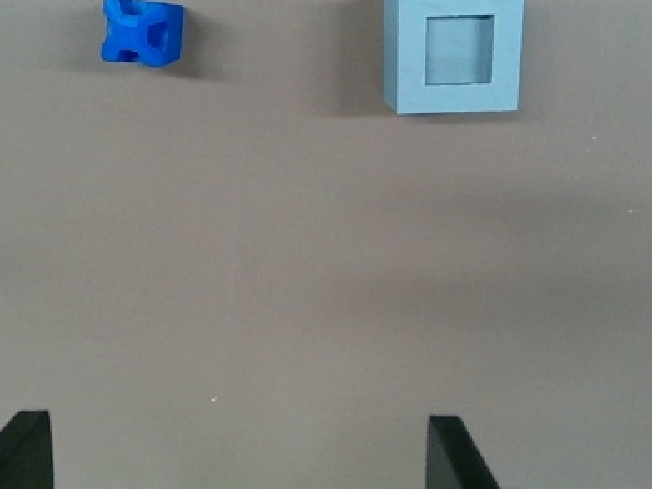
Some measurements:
What's the depth to the surface at (641, 219)?
Estimated at 0.602 metres.
What's the length of the vector from the surface at (641, 219) to the surface at (617, 100)?
~0.114 metres
Check: the surface at (64, 42) nearer than 0.21 metres to camera?
no
Distance from camera to the surface at (406, 421) minus distance to the surface at (617, 100): what is it?
0.100 metres behind.
Where along the depth axis is the surface at (105, 167), counting from the camera?
Roughly 0.556 metres.
What depth would a depth sensor at the camera report for the surface at (239, 334)?
Close to 0.618 metres.
How much distance lies between the surface at (105, 167) and the surface at (406, 421), point to point?
I'd say 0.381 metres.
Tell me if the surface at (642, 191) is beyond 0.28 metres from the camera.
yes
